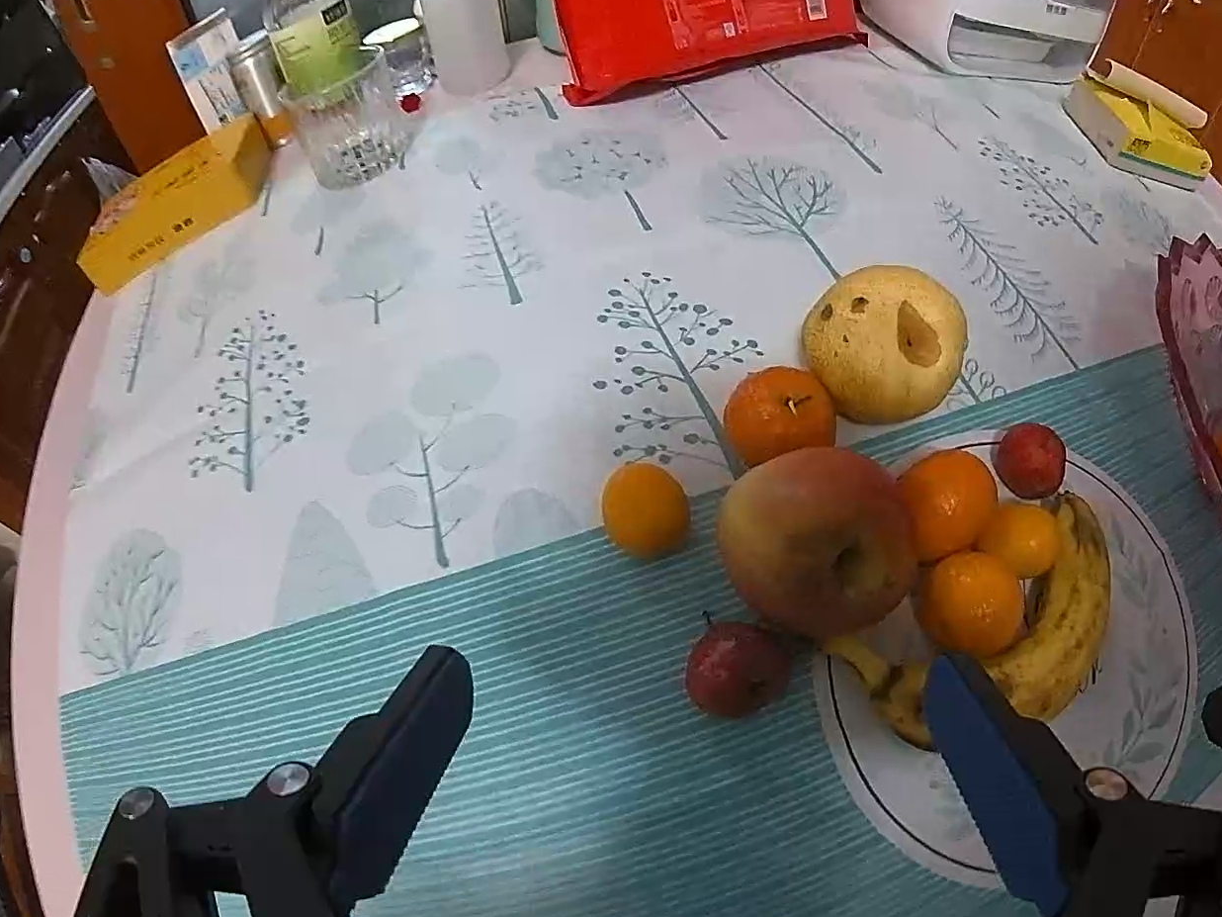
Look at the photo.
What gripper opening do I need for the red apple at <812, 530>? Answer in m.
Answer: 0.060
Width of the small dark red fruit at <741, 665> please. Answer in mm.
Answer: 35
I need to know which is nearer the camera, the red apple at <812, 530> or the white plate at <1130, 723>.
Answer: red apple
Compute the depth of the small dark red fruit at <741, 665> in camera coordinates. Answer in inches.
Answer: 7.5
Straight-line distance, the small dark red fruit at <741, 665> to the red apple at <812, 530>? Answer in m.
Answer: 0.051
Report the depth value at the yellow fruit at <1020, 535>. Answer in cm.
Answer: 21.5
